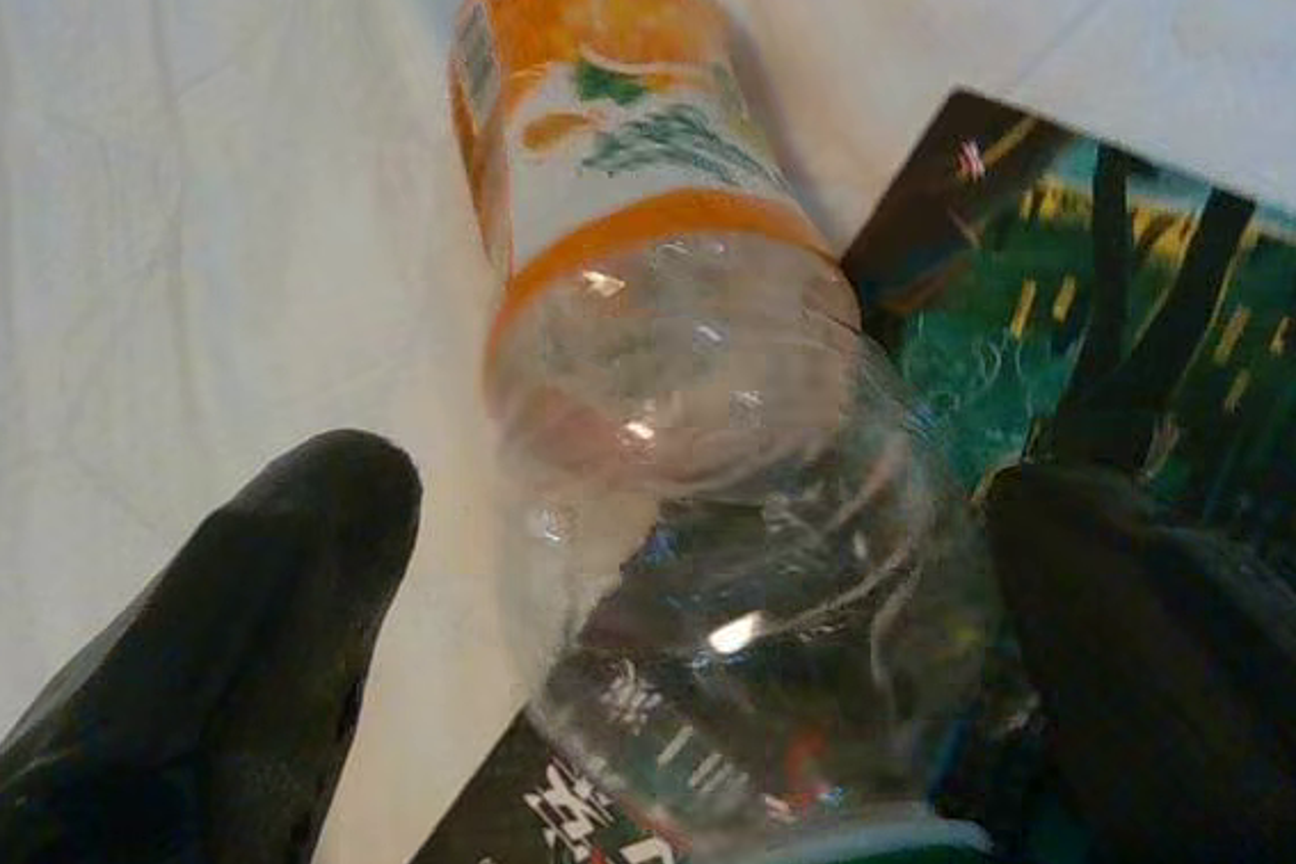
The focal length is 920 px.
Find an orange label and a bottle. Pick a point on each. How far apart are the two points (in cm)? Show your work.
Orange label: pixel (606, 133), depth ≈ 14.1 cm
Bottle: pixel (673, 339), depth ≈ 11.7 cm
Gap across the image ≈ 3.5 cm
Depth gap = 14.1 - 11.7 = 2.4 cm
Straight-line distance = √(gap across the image² + depth gap²) = √(3.5² + 2.4²) = 4.2 cm
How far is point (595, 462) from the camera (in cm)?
11.5
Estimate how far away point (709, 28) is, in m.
0.16
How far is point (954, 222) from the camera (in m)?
0.15
